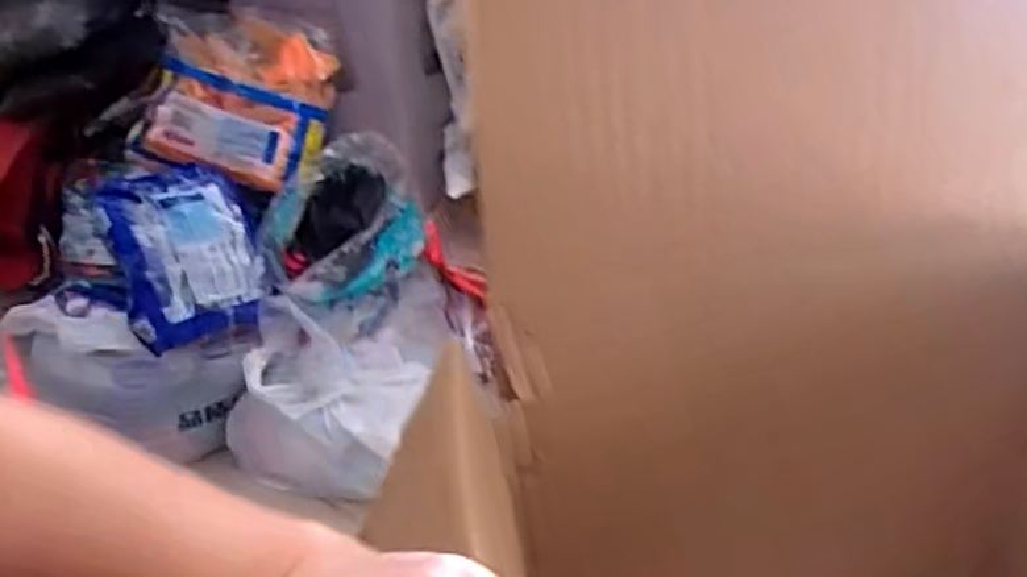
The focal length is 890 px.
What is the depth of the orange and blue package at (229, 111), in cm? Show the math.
Edges: (162, 64), (336, 92)
Real span ≈ 24.1 cm
Span in pixels = sqrt((336 - 162)^2 + (92 - 64)^2) = 176 px
Depth = focal length * real span / span in pixels = 890 * 24.1 / 176 = 121.9 cm
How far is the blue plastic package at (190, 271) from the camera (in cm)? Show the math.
Edges: (134, 170), (186, 344)
Real span ≈ 23.2 cm
Span in pixels = sqrt((186 - 134)^2 + (344 - 170)^2) = 182 px
Depth = focal length * real span / span in pixels = 890 * 23.2 / 182 = 113.5 cm
